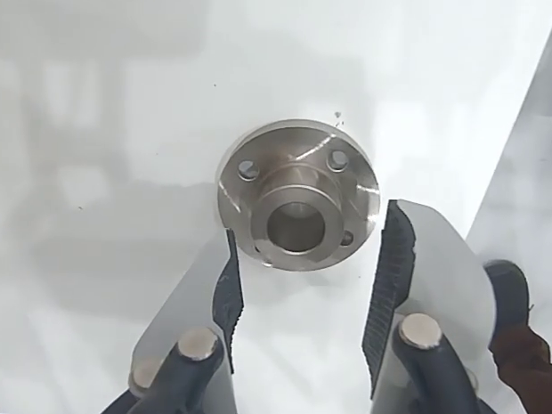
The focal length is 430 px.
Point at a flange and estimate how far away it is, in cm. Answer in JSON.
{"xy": [296, 195], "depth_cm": 13.0}
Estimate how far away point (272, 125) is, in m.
0.140
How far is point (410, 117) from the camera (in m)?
0.138
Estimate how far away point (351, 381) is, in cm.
20.6
